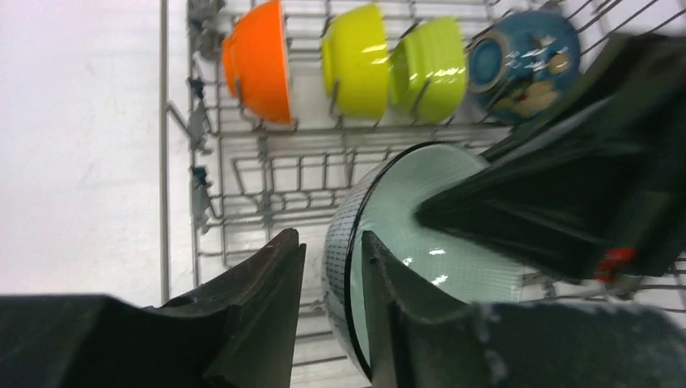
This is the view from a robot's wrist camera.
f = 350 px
[request] Check the photo: how much farther is the spot at pixel x=535, y=31 than the spot at pixel x=671, y=225?
A) 0.20 m
B) 0.43 m
[reply] A)
[request] Could you tell me how far apart the spot at pixel x=221, y=21 and the spot at pixel x=223, y=127 really are?
A) 0.14 m
B) 0.05 m
C) 0.03 m
D) 0.08 m
[reply] A)
[request] Give me the depth of the spot at pixel x=221, y=21.
A) 0.43 m
B) 0.90 m
[reply] A)
